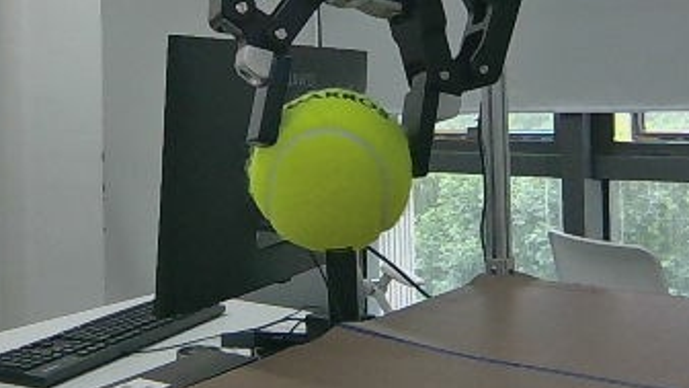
- how wide the lettered ball is, in metres?
- 0.059 m
- Work out how far the lettered ball is from the camera's viewpoint. (Unit: metres)
- 0.343 m
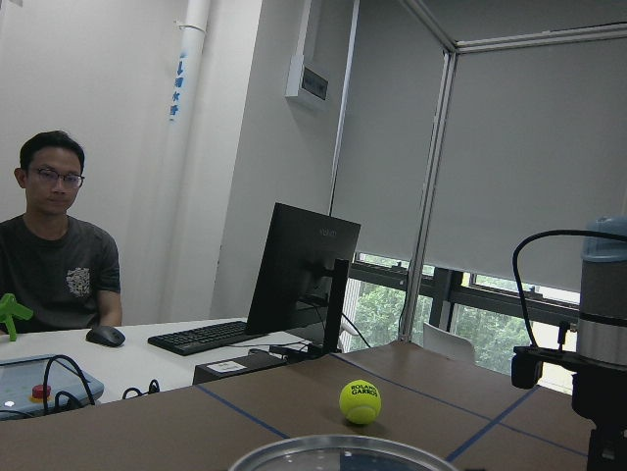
- Work out how far the lettered ball is from the camera's viewpoint. (Unit: metres)
- 0.724 m
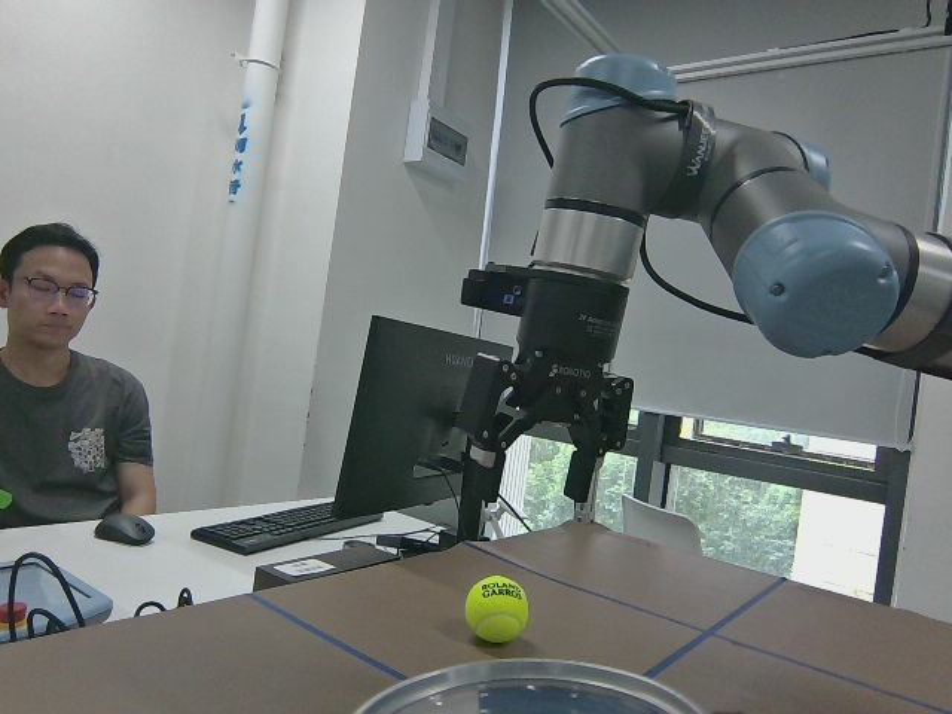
- Work out how far the lettered ball is from the camera's viewpoint. (Unit: metres)
- 0.722 m
